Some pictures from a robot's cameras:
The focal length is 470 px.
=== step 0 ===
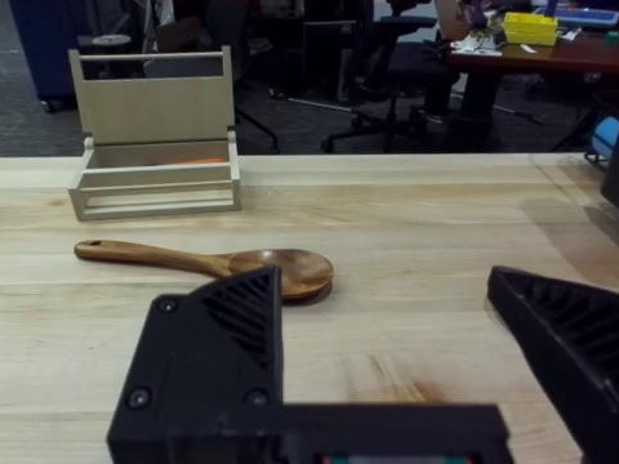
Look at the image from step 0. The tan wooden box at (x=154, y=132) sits 59 cm from the camera.
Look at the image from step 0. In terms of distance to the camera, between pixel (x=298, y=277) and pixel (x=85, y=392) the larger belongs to pixel (x=298, y=277).
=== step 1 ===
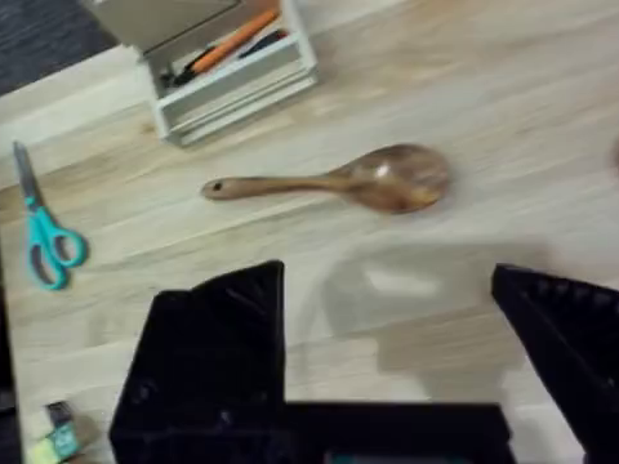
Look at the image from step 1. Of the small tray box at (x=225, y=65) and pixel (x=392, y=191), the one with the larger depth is the small tray box at (x=225, y=65).
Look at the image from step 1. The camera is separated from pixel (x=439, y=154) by 47 cm.
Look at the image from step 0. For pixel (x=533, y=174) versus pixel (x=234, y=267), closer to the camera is pixel (x=234, y=267).
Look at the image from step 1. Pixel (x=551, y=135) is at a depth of 44 cm.
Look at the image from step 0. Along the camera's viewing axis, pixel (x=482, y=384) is 35 cm out.
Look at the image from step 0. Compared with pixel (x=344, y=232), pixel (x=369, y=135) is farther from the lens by 227 cm.
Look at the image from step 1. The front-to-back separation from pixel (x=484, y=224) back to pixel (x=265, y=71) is 7 cm.
